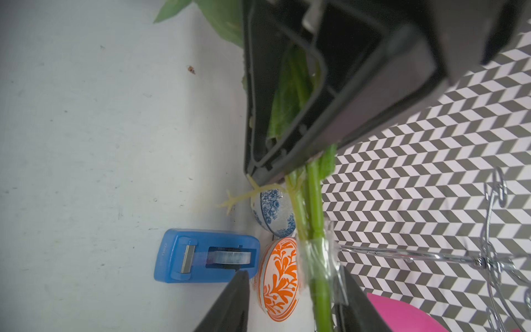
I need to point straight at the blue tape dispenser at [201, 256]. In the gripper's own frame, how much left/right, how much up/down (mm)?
Left: 91 mm, down: 91 mm.
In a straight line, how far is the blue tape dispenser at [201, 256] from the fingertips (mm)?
Roughly 157 mm.
